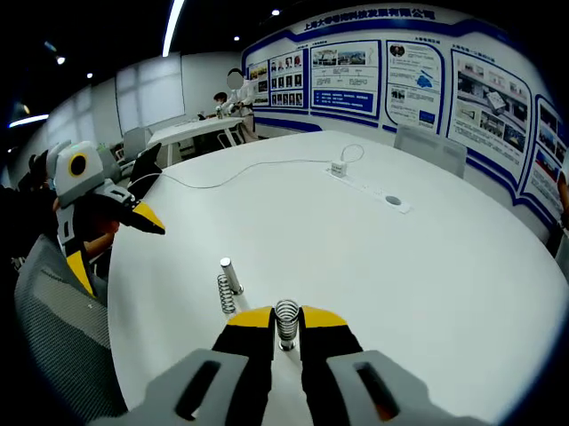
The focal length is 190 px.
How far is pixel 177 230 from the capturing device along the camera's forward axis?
31.1 centimetres

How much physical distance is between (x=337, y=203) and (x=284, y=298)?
0.237m

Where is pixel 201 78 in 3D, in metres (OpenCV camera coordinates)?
(-2.054, -3.343, 3.133)

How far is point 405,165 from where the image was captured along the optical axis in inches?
24.08

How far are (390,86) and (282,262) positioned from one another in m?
2.269

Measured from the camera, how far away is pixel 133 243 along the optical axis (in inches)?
10.92

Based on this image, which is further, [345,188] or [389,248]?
[345,188]

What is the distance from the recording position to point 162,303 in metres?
0.190

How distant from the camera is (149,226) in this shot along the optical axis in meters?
0.158

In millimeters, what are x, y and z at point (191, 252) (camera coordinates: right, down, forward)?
(-154, 52, 268)

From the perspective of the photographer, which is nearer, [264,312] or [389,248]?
[264,312]

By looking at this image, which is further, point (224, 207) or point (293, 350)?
point (224, 207)

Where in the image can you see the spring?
[286, 327]

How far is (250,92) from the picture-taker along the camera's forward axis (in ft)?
6.812

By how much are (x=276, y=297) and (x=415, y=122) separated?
85.71 inches

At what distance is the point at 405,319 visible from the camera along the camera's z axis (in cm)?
17.1

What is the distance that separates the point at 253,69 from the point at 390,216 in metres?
4.547

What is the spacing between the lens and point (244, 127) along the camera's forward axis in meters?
2.261
